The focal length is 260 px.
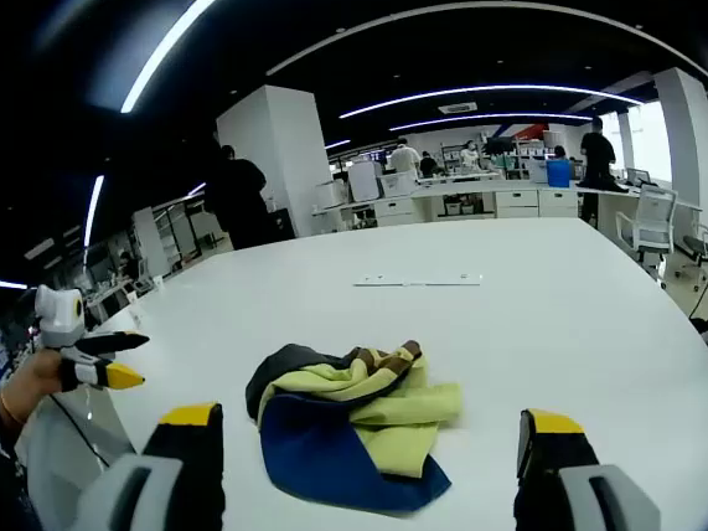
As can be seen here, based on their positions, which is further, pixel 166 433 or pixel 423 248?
pixel 423 248

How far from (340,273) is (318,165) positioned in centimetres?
292.5

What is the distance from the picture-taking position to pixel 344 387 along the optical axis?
0.805 feet

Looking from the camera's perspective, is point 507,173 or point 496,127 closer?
point 507,173

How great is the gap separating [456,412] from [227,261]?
1.521 m

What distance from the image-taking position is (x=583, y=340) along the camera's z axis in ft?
0.825

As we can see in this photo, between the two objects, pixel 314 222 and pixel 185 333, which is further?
pixel 314 222

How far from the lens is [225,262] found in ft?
4.736

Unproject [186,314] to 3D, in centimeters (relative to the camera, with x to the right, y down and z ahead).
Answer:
(-56.4, 15.1, 73.8)

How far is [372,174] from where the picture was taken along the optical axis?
2476mm

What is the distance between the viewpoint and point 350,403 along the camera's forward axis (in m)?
0.240

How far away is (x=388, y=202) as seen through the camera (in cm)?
244.7

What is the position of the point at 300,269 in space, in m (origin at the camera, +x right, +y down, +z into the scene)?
(-0.180, 0.014, 0.874)

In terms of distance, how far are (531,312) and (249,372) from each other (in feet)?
1.571

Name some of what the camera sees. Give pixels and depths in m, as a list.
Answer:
- white tabletop (549, 331): 0.298 m

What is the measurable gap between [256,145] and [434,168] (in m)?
4.029

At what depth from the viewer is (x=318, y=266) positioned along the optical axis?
0.864m

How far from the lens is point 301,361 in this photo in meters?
0.288
